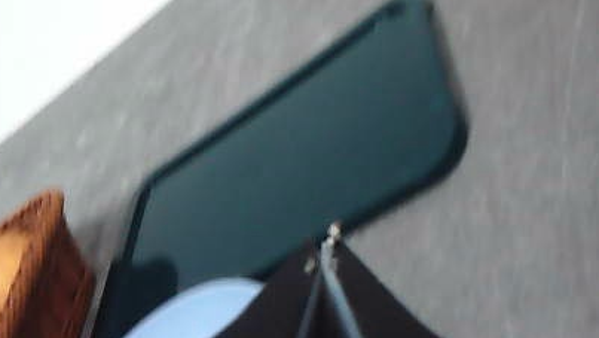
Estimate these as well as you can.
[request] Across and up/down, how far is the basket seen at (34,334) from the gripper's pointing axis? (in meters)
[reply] Move the gripper 0.170 meters left and 0.185 meters down.
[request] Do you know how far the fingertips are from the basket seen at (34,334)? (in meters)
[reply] About 0.336 meters from the basket seen at (34,334).
